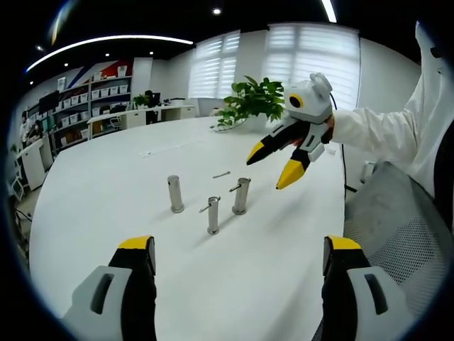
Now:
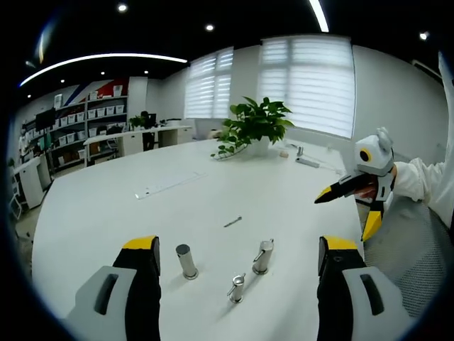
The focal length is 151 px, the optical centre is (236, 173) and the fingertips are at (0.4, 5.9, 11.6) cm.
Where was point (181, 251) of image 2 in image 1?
[171, 179]
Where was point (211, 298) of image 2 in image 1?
[192, 227]
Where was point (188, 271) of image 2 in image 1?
[176, 204]
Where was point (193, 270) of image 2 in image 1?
[180, 204]
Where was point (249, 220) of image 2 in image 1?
[236, 174]
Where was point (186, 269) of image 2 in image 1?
[174, 202]
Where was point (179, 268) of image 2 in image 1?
[169, 204]
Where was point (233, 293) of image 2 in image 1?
[208, 215]
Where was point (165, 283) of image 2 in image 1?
[156, 214]
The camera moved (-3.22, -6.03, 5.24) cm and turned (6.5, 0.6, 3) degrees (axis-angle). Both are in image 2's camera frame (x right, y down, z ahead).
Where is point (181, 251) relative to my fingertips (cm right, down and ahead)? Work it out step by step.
In image 1: (171, 179)
Lens distortion: too large to triangulate
Depth ≈ 16.6 cm
Right of the camera ≈ -7.1 cm
Down from the camera ≈ 10.0 cm
From the fingertips = (right, down, depth) - fingertips = (-7.1, 10.0, 16.6) - (0.4, 5.9, 11.6) = (-7.5, 4.1, 5.0) cm
If I closed now, would that point be between the fingertips? no
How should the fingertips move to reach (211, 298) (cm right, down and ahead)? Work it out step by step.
In image 1: (192, 227)
Lens distortion: too large to triangulate
Depth ≈ 15.6 cm
Right of the camera ≈ -3.5 cm
Down from the camera ≈ 17.5 cm
From the fingertips = (right, down, depth) - fingertips = (-3.5, 17.5, 15.6) - (0.4, 5.9, 11.6) = (-3.9, 11.6, 4.0) cm
If I closed now, would that point be between the fingertips? no
